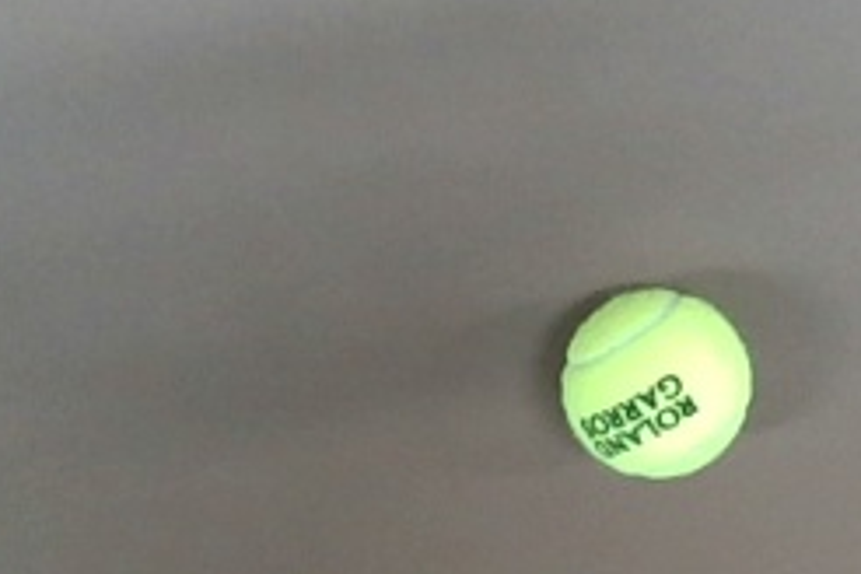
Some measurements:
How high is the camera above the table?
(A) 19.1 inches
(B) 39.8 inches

(A)

